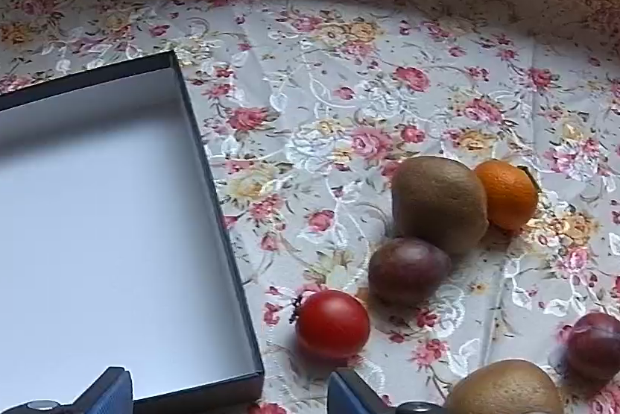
[request] Exceeds 0.057 meters in width: the tomato at (329, 321)? True or false?
[reply] False.
